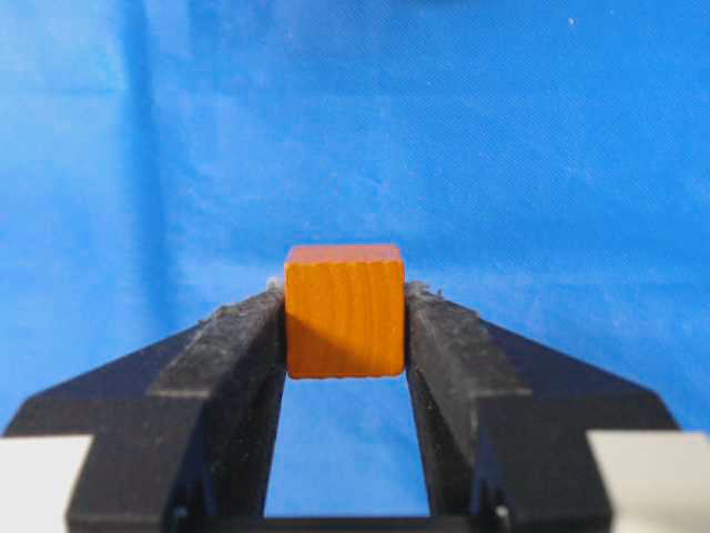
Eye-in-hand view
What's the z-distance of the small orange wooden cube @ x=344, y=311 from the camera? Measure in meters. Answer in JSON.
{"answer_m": 0.148}
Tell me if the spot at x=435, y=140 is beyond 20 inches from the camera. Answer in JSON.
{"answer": false}
